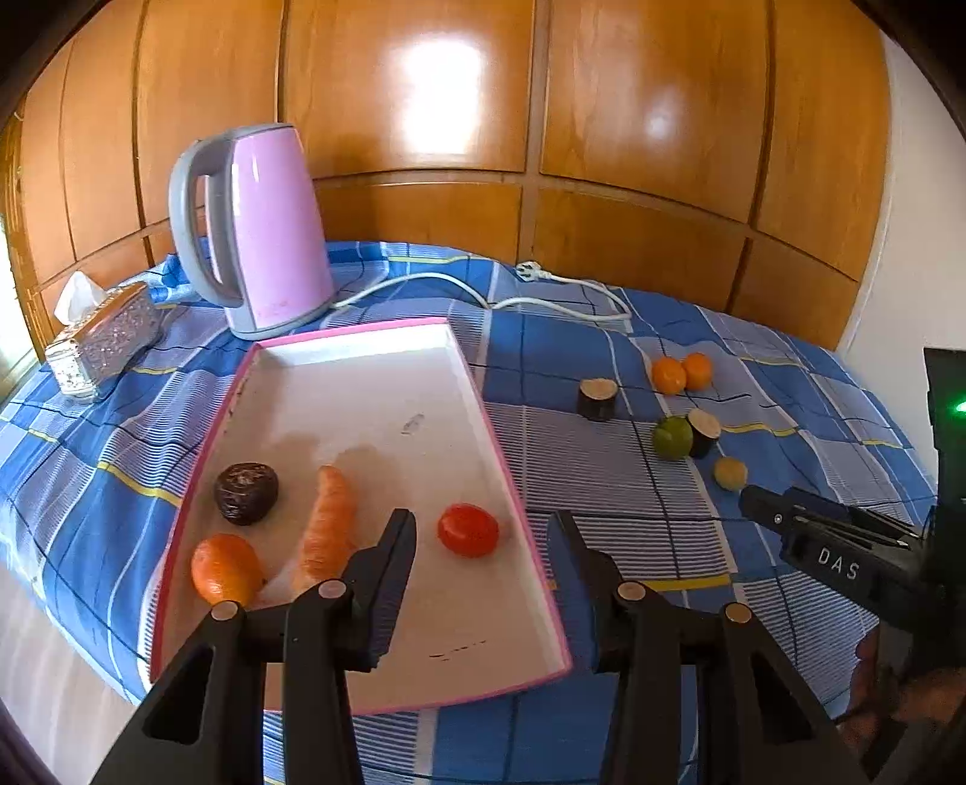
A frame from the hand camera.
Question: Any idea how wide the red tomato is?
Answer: 3.2 centimeters.

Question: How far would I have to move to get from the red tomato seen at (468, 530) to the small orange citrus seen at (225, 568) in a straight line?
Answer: 12.1 centimeters.

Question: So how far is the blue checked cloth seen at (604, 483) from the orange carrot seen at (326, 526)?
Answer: 17.2 centimeters.

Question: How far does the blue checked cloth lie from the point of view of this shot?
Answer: 23.4 centimeters.

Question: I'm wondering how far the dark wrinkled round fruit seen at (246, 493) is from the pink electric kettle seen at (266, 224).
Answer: 27.9 centimeters.

